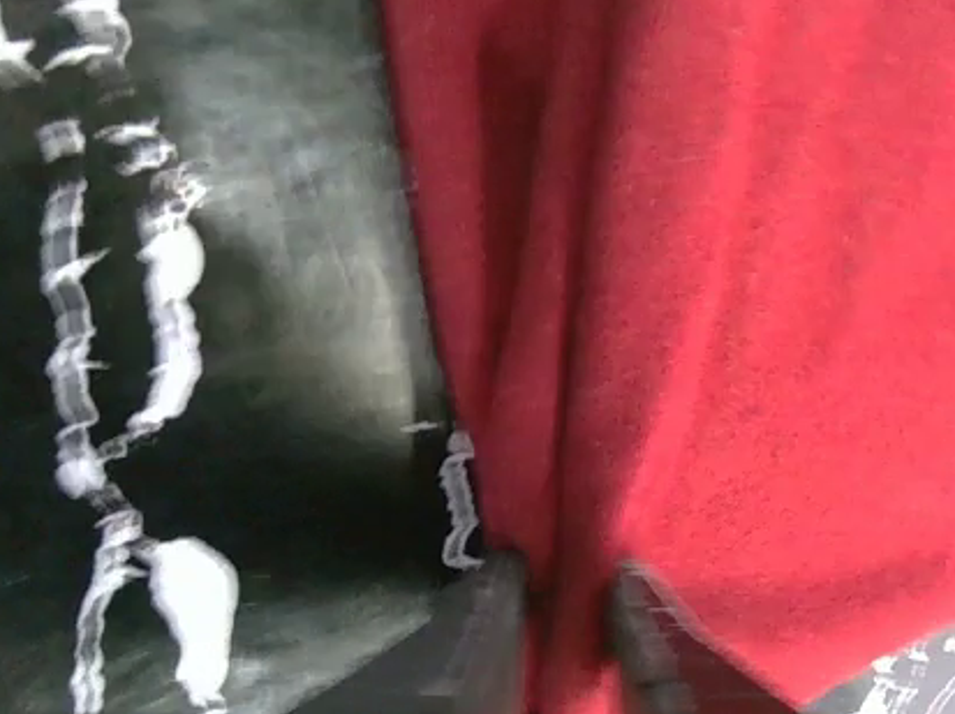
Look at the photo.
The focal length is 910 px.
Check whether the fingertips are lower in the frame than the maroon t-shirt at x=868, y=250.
Yes.
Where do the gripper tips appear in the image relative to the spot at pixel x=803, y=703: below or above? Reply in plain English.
The gripper tips appear above the spot at pixel x=803, y=703 in the image.
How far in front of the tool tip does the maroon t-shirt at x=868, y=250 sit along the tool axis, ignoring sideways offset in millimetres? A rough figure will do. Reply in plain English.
Something like 46 millimeters.
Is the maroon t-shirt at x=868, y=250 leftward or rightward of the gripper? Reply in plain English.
It's right for the maroon t-shirt at x=868, y=250.
